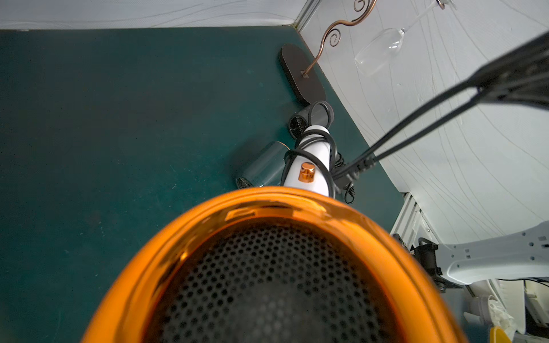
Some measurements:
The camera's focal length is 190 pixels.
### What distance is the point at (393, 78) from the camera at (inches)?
Its depth is about 23.9 inches.

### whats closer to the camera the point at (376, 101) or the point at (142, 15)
Going with the point at (142, 15).

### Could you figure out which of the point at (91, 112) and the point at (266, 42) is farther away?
My answer is the point at (266, 42).

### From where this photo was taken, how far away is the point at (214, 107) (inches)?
Its depth is about 16.6 inches.

